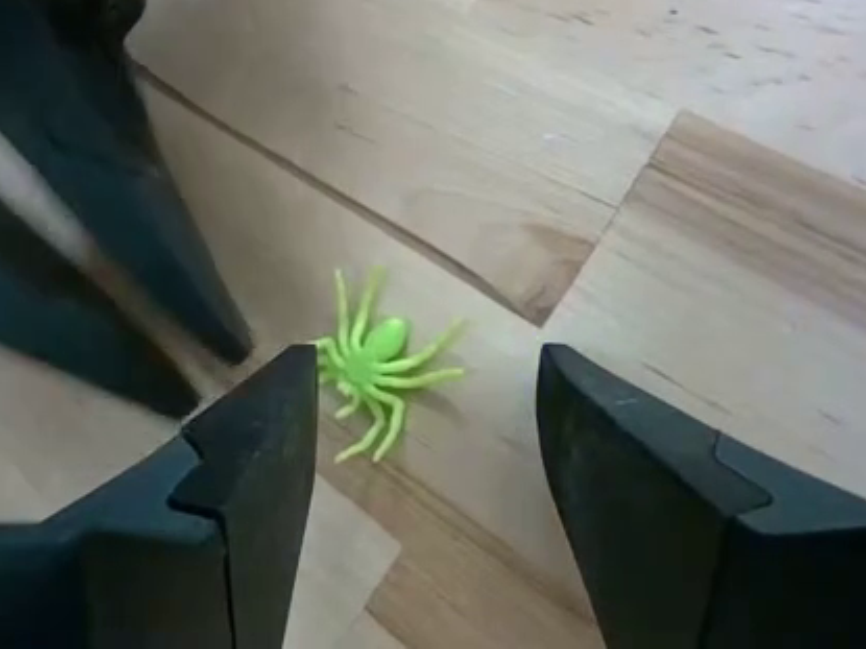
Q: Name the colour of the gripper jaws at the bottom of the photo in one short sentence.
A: The gripper jaws are black.
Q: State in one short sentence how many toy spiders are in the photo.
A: There is one toy spider.
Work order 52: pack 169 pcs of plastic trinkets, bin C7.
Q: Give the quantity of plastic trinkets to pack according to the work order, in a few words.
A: 169 pcs
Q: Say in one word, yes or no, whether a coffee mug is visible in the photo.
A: No
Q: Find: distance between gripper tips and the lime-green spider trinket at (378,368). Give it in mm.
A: 18 mm from the fingertips.
